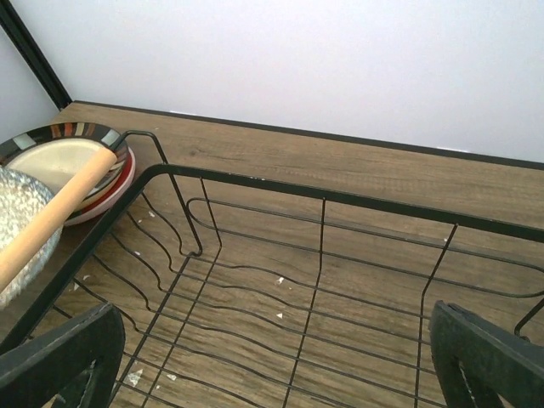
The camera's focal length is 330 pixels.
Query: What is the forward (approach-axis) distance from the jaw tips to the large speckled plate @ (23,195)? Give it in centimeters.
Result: 28.2 centimeters more.
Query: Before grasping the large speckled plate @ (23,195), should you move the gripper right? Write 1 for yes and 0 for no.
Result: 0
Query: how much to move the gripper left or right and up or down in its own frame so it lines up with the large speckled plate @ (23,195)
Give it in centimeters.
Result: You'd move 30.0 centimeters left and 8.5 centimeters down.
